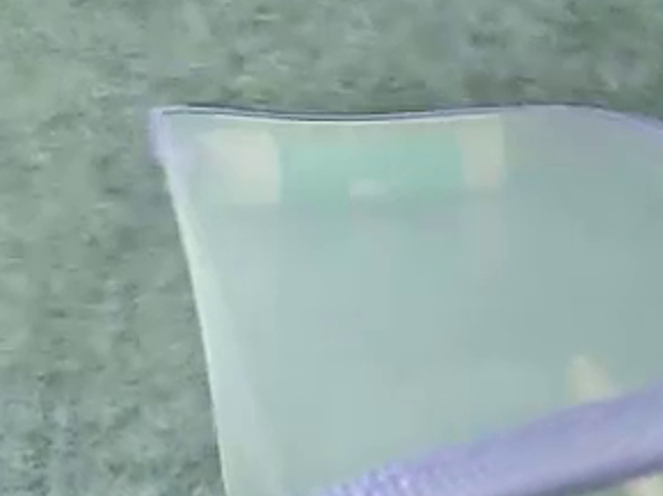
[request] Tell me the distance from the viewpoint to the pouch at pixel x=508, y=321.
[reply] Approximately 264 mm.
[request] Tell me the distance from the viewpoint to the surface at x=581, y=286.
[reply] Approximately 267 mm.
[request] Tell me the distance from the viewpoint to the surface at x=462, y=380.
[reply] Approximately 256 mm.
